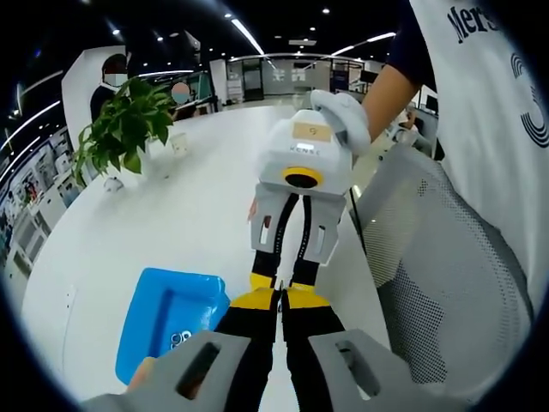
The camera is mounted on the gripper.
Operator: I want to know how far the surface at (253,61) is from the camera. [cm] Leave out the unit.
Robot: 433.8
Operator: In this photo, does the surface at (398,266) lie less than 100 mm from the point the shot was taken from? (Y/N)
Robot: N
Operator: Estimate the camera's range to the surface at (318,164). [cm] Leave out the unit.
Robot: 10.6
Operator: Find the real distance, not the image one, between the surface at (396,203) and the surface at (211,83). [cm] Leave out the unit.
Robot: 171.5
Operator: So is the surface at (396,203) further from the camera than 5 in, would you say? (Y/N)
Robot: Y
